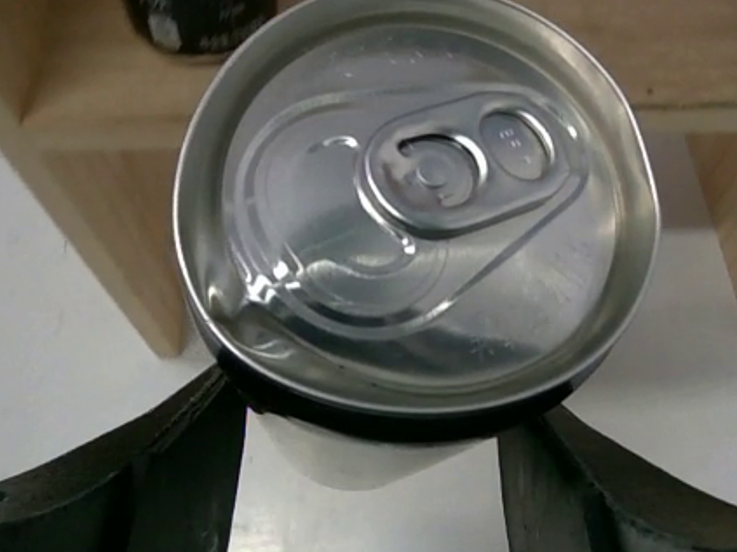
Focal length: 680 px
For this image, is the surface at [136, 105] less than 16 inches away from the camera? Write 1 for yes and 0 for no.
1
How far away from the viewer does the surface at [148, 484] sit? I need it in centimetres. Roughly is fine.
9 centimetres.
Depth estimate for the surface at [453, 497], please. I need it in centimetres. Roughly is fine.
39 centimetres.
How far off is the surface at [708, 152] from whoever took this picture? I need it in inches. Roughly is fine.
19 inches.
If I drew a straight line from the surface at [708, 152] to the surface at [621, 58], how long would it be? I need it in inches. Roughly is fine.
10 inches.
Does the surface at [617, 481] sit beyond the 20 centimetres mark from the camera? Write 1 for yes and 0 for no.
0
